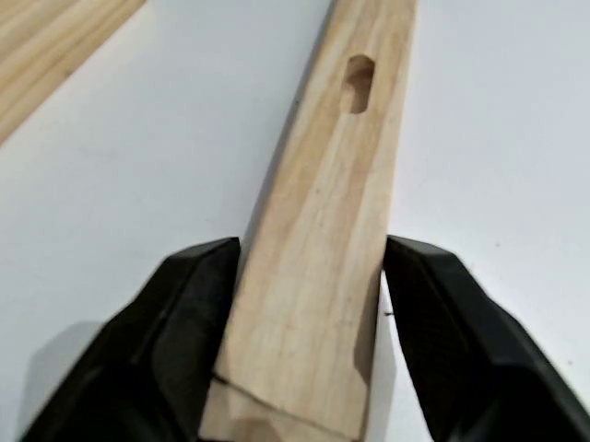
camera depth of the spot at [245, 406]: 67 mm
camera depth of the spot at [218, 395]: 69 mm
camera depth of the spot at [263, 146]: 120 mm
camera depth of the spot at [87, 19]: 136 mm
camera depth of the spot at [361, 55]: 123 mm
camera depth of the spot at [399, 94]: 114 mm
